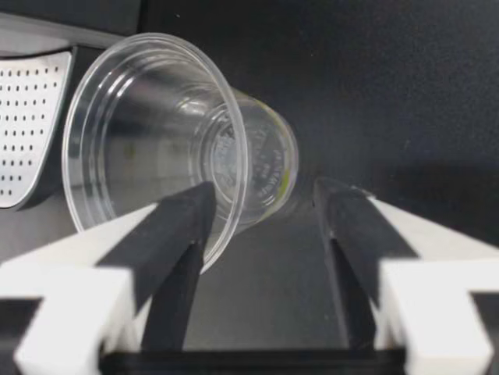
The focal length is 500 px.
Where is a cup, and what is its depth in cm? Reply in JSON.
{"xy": [158, 125], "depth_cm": 23.3}
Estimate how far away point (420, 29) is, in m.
0.196
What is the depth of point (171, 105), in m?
0.229
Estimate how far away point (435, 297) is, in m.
0.061
